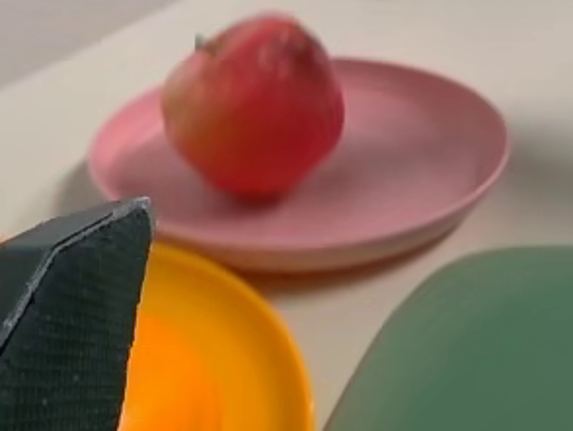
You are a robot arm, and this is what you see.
Q1. Depth of point <110, 275> from the viewer?
A: 3.5 inches B: 2.2 inches C: 9.3 inches D: 5.7 inches
A1. A

Q2. Do you think point <32, 78> or the apple seen at <254, 106> is closer to the camera?
A: point <32, 78> B: the apple seen at <254, 106>
A2. B

Q3. Is point <455, 129> in front of point <416, 287>, as seen from the camera?
A: Yes B: No
A3. B

Q4. How far away does point <388, 116> sit from the point where this was shot?
A: 5.9 inches B: 9.8 inches C: 16.3 inches D: 3.5 inches
A4. C

Q5. Distance of point <369, 77> from camera < 10 inches?
A: No B: Yes
A5. A

Q6. Looking at this photo, what's the depth of point <425, 297>?
A: 11.3 inches B: 7.0 inches
A6. A

Q7. In the actual world, point <110, 275> is how far from point <369, 77>?
A: 14.2 inches B: 30.7 inches
A7. A

